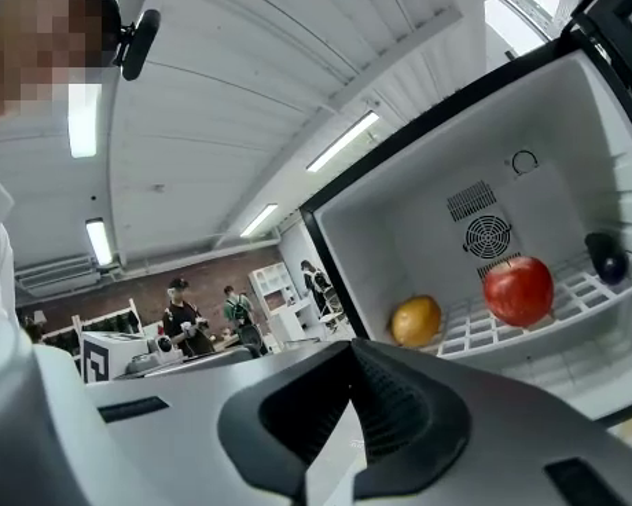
**Question:** How far does point (507,127) sit from the orange fruit located at (415,319)? I need it in m. Tell me briefly.
**Answer:** Close to 0.305 m.

**Question:** What distance separates the orange fruit located at (415,319) from the camera? I need it in m. Tell me briefly.
**Answer:** Somewhere near 0.249 m.

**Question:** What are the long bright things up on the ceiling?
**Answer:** Fluorescent-style light fixtures

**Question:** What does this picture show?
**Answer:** A tilted wide-angle view from a gripper beside an open fridge-like compartment holding fruit, with people working in a large room behind it.

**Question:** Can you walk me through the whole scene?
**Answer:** A gripper with dark jaws reaches up from the bottom of the view, next to an open, white-lined compartment that looks like a fridge. Inside are a red apple, a yellow-orange fruit and a dark purple object, with a white grid rack and round vents. Beyond it is a large room with a white ceiling, a brick wall and several people among shelves and equipment, while a person with a blurred face is partly visible at the upper left.

